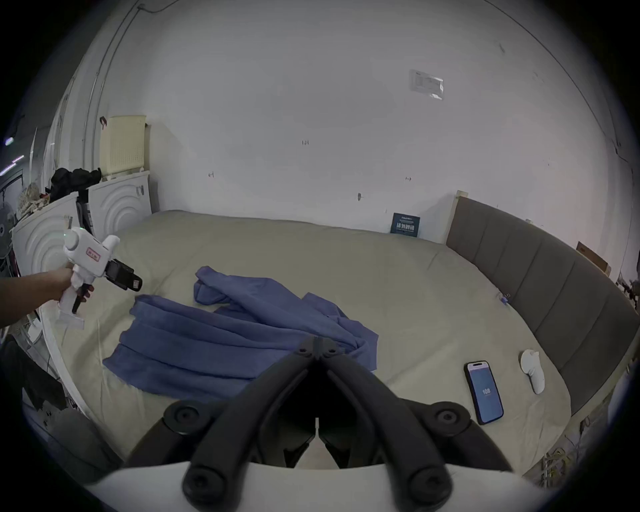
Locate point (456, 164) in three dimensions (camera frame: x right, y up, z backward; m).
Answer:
(0.824, 0.559, -0.867)

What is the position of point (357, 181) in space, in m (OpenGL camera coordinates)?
(0.214, 0.425, -1.010)

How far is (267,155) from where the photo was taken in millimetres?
993

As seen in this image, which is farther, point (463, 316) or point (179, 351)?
point (463, 316)

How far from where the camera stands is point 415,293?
1.678 feet

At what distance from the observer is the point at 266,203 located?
1.12 metres

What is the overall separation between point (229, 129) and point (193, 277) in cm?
99.2

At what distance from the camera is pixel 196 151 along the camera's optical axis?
3.274ft

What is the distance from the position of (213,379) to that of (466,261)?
3.244 ft

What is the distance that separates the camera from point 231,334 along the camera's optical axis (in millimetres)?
322

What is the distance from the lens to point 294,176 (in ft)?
3.39

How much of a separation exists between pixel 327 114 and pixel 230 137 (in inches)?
23.91

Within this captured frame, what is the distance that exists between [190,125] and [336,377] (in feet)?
5.18

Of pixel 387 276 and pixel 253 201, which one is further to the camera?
pixel 253 201

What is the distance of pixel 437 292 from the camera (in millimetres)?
513

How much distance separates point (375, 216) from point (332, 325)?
88.7cm

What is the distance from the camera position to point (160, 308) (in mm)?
347

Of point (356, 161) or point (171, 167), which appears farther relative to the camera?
point (171, 167)

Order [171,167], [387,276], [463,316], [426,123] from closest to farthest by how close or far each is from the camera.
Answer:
1. [463,316]
2. [387,276]
3. [426,123]
4. [171,167]

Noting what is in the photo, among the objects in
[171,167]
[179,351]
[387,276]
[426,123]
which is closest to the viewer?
[179,351]

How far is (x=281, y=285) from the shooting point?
484 mm

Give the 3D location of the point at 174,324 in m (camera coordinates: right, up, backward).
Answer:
(-0.321, -0.149, -0.319)

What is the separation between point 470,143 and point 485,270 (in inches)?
32.10
